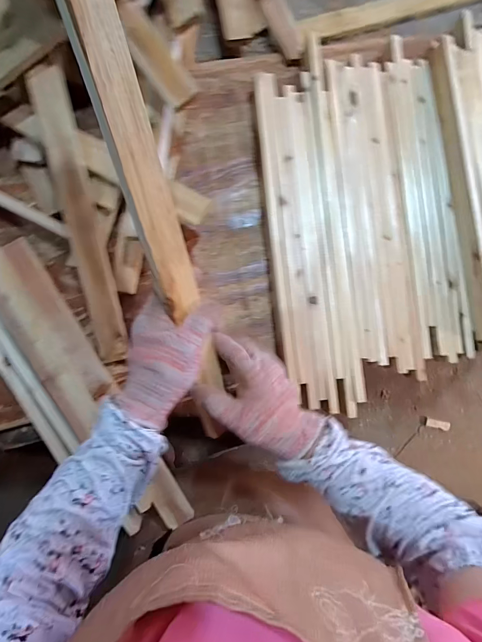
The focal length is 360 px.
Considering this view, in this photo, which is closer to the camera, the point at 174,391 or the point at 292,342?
the point at 174,391

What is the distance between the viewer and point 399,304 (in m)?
0.564

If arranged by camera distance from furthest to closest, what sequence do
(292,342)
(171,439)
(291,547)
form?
(171,439) → (292,342) → (291,547)

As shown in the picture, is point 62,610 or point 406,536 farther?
point 406,536

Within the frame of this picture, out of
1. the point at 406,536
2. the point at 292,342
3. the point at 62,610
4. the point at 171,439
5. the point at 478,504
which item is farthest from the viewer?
the point at 478,504

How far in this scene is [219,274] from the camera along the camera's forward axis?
568 mm

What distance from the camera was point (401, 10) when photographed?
0.626m

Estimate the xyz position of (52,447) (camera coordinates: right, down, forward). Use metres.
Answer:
(-0.257, 0.173, 0.484)

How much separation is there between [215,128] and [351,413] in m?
0.499

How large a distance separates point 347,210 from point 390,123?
0.546 ft

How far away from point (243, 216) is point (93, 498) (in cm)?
44.6

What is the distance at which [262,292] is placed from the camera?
0.579m

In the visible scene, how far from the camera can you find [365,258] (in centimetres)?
56.2

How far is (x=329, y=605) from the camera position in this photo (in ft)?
0.716

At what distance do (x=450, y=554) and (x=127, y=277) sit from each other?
1.632ft

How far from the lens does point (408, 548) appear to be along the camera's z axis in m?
0.346

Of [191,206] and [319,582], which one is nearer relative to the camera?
[319,582]

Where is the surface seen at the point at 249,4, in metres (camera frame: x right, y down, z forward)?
(0.014, -0.513, 0.576)

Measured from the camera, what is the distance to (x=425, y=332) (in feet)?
1.861

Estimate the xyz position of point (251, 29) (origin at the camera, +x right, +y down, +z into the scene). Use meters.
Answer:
(0.017, -0.472, 0.575)

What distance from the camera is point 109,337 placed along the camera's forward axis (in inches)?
20.49

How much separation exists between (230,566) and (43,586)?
17.4 centimetres

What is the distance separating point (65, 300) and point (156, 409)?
284 mm
